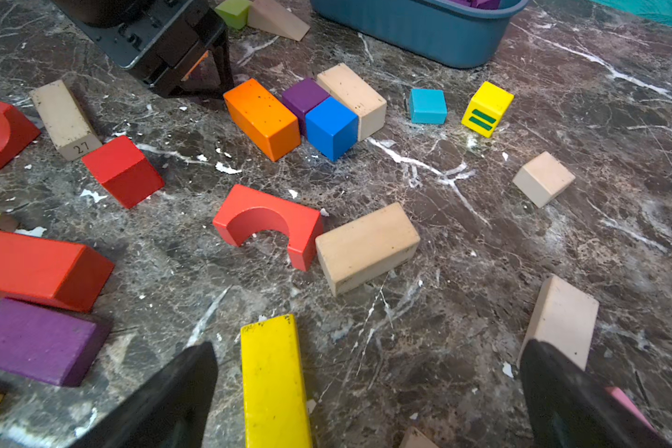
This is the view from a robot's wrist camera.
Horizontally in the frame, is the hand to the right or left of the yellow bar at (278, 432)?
right
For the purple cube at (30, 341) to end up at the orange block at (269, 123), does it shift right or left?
right
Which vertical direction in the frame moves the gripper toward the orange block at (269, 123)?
up
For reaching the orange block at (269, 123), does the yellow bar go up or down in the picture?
up
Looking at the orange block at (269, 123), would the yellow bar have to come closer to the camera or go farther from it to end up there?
farther
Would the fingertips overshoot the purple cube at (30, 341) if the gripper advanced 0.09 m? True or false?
true
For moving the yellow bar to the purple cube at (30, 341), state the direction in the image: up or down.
up
